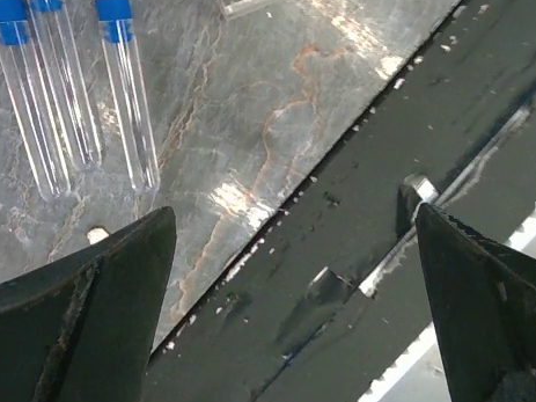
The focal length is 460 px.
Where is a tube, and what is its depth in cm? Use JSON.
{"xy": [7, 12], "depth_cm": 16.9}
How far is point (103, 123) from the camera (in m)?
0.197
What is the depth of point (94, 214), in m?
0.208
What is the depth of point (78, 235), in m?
0.209
